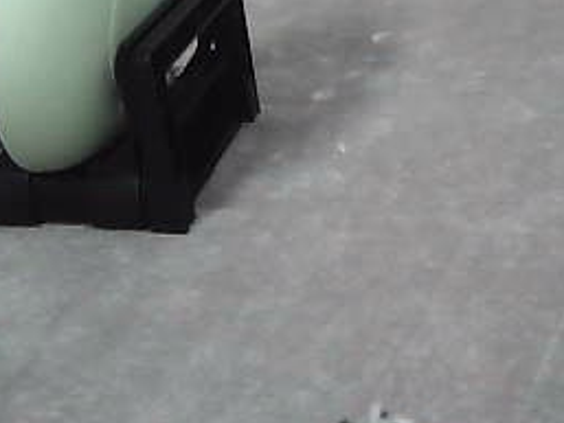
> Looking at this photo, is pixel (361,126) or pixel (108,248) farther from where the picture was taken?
Pixel (361,126)
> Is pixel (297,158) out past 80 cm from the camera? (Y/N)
N
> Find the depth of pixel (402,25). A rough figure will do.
Approx. 59 cm
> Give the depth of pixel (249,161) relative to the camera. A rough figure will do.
Approx. 47 cm
